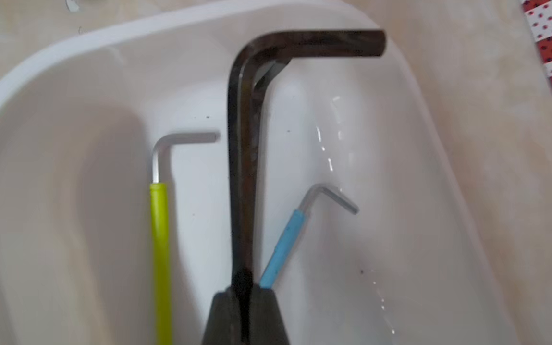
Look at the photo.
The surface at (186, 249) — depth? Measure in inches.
6.6 in

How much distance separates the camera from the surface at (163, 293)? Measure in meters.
0.158 m

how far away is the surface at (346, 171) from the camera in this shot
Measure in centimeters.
19.2 cm

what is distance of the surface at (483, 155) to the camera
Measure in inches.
9.7 in

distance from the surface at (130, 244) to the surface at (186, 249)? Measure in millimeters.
28 mm

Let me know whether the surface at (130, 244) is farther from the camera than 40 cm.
no

